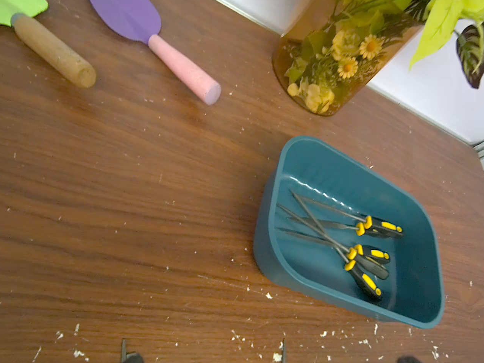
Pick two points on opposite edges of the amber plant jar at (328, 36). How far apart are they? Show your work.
True size ≈ 12.8 cm
Edges: (302, 13), (373, 76)
Size in pixels = √((373 - 302)² + (76 - 13)²) = 95 px
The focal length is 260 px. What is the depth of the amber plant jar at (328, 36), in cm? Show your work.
Distance = focal length × true size / size in pixels = 260 × 12.8 / 95 = 35.0 cm
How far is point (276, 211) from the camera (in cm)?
32.0
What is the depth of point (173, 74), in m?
0.319
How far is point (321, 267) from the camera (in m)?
0.322
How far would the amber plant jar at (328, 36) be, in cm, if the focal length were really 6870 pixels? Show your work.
Distance = focal length × true size / size in pixels = 6870 × 12.8 / 95 = 925.6 cm
